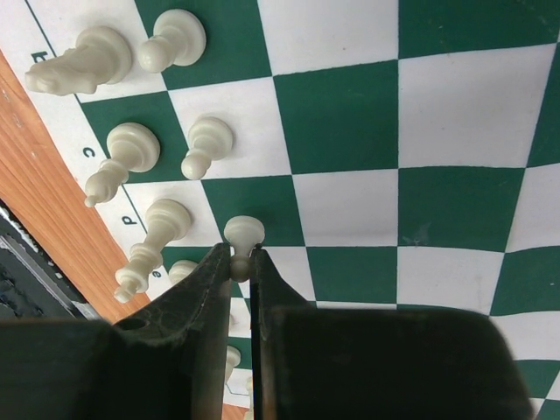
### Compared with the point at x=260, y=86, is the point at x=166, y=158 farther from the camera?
yes

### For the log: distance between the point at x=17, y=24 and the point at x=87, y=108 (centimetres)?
Around 3.3 cm, point to point.

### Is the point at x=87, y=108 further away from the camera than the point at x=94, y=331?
yes

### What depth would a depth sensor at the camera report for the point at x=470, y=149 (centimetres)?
Around 12.2 cm.

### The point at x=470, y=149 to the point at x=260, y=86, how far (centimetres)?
They're about 6.9 cm apart.

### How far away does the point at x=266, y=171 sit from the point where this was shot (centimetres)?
14.0 cm, roughly.

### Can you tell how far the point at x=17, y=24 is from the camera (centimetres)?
Around 11.8 cm.

